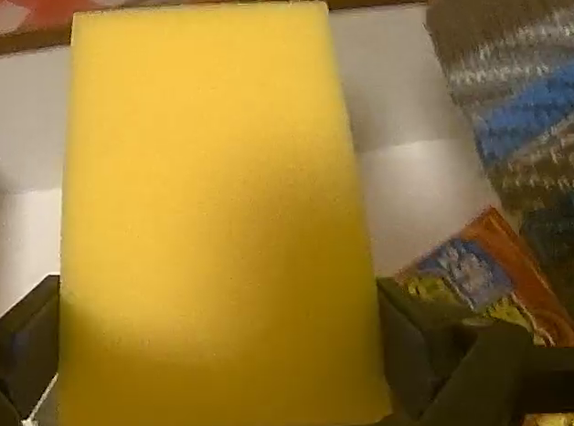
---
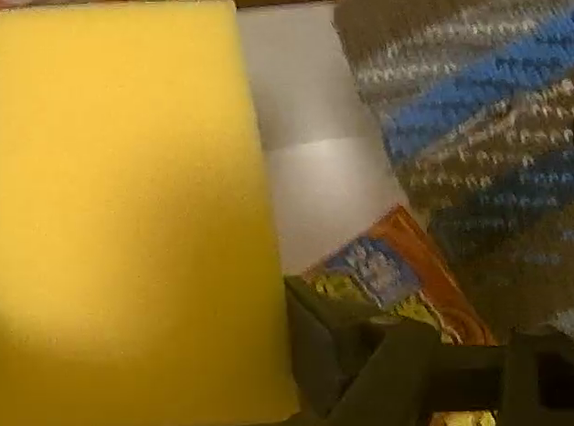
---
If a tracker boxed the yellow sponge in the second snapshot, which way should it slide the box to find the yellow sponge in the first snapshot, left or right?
right
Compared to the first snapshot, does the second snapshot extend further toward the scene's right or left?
right
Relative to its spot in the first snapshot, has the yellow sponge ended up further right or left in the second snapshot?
left
